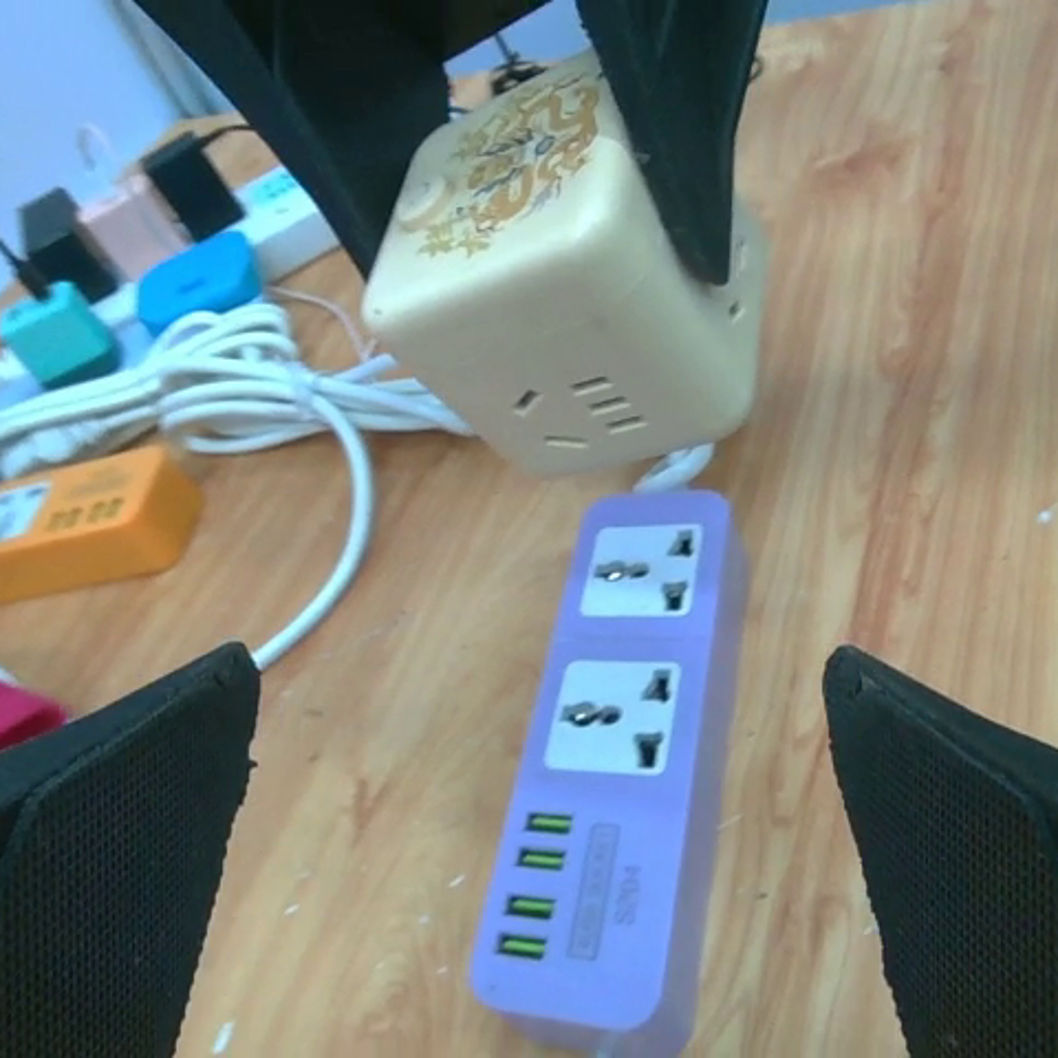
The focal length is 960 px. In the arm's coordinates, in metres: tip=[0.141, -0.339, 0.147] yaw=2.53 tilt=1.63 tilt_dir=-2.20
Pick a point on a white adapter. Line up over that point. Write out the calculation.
White adapter: pixel (543, 314)
Spot straight below the gripper: (726, 961)
Error right in the picture ≈ 0.011 m, ignoring height (the point only appears left of the landing spot because of the viewpoint)
Error up in the picture ≈ 0.048 m
Picture right, in the arm's axes = (cos(yaw), sin(yaw)) = (cos(2.53), sin(2.53)) = (-0.819, 0.574)
Picture up, in the arm's axes = (-sin(yaw), cos(yaw)) = (-0.574, -0.819)
Move = error right × picture right + error up × picture up = 0.011 × (-0.819, 0.574) + 0.048 × (-0.574, -0.819) = (-0.037, -0.033) m
Goal = tip + move = (0.141, -0.339) + (-0.037, -0.033) = (0.104, -0.372) m
Length of the move = √((-0.037)² + (-0.033)²) = 0.050 m
Lined up before the move (within 0.02 m)? 0.050 ≥ 0.02, so no
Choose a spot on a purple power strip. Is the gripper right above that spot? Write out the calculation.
Purple power strip: pixel (587, 935)
Spot straight below the gripper: (726, 961)
Error right in the picture ≈ -0.027 m
Error up in the picture ≈ -0.002 m
Picture right, in the arm's axes = (cos(yaw), sin(yaw)) = (cos(2.53), sin(2.53)) = (-0.819, 0.574)
Picture up, in the arm's axes = (-sin(yaw), cos(yaw)) = (-0.574, -0.819)
Move = error right × picture right + error up × picture up = -0.027 × (-0.819, 0.574) + (-0.002) × (-0.574, -0.819) = (0.023, -0.014) m
Goal = tip + move = (0.141, -0.339) + (0.023, -0.014) = (0.164, -0.353) m
Length of the move = √(0.023² + (-0.014)²) = 0.027 m
Lined up (within 0.02 m)? 0.027 ≥ 0.02, so no
